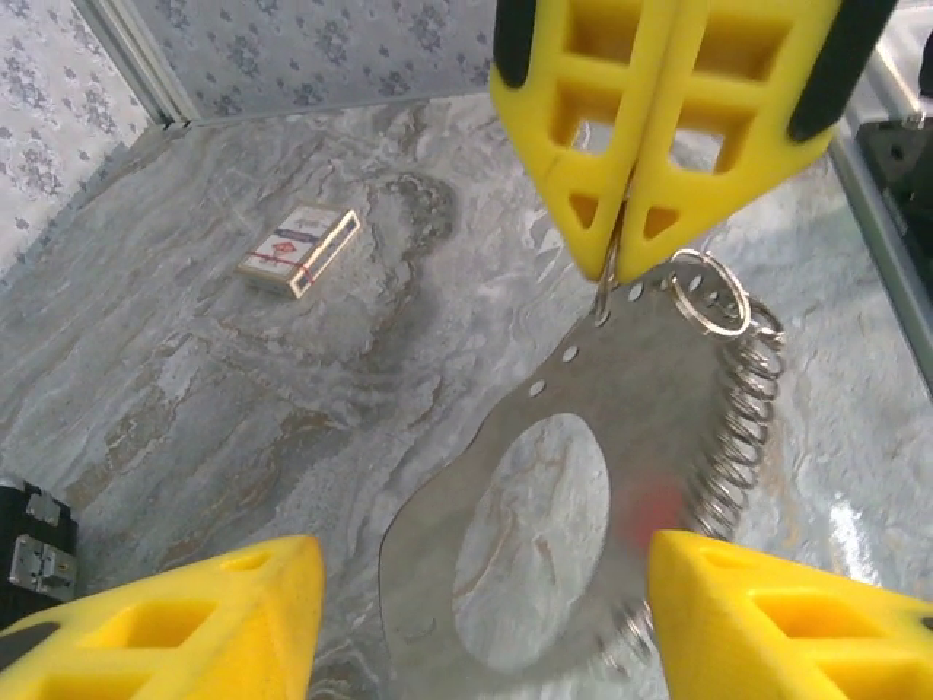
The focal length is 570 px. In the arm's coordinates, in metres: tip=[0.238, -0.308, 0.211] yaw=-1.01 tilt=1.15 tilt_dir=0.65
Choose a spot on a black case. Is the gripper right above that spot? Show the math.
Black case: at (37, 524)
Where the gripper would land: below the image
Error right in the image ≈ -0.272 m
Error up in the image ≈ 0.089 m
Image right, in the arm's axes = (cos(yaw), sin(yaw)) = (cos(-1.01), sin(-1.01)) = (0.532, -0.847)
Image up, in the arm's axes = (-sin(yaw), cos(yaw)) = (0.847, 0.532)
Move = error right · image right + error up · image up = -0.272 · (0.532, -0.847) + 0.089 · (0.847, 0.532) = (-0.069, 0.278) m
Target = tip + move = (0.238, -0.308) + (-0.069, 0.278) = (0.169, -0.030) m
Length of the move = √((-0.069)² + 0.278²) = 0.286 m
Lined up (within 0.02 m)? 0.286 ≥ 0.02, so no
